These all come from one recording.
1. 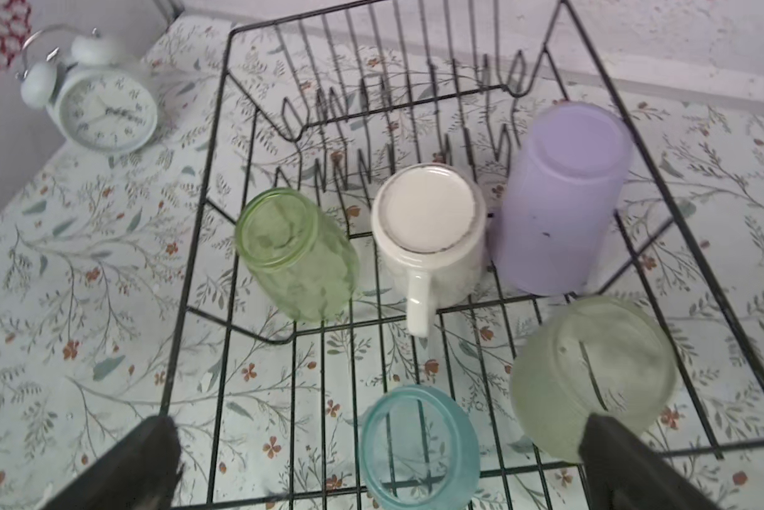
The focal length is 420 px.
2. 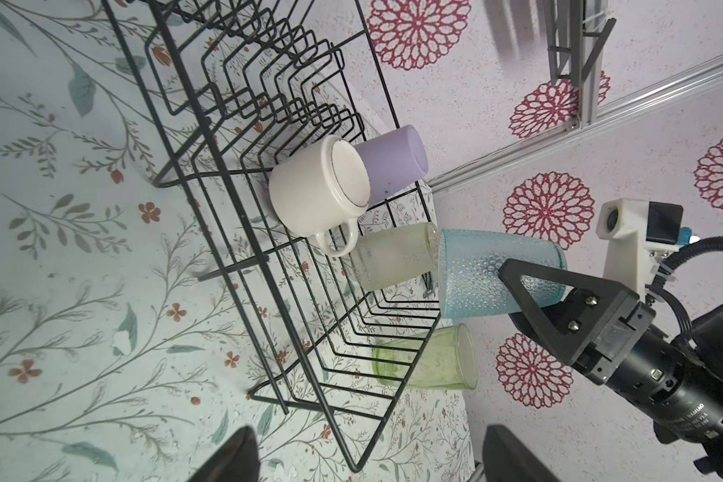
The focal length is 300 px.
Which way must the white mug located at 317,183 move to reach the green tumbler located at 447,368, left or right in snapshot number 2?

right

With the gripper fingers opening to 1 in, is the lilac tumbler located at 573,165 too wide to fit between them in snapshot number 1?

yep

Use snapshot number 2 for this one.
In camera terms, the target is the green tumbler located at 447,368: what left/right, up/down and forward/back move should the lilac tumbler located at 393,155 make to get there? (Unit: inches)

2.8 in to the right, 9.8 in down, 1.1 in forward

